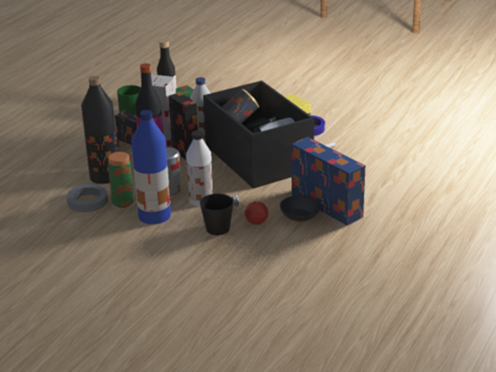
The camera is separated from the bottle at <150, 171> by 2.6 m.
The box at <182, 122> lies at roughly 2.9 m from the camera.
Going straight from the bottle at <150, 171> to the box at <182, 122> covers 0.4 m.
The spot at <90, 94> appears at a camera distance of 2.8 m.
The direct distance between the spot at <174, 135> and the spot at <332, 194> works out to 0.6 m.
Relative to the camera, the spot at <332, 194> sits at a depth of 2.7 m.
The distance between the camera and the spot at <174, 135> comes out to 3.0 m.
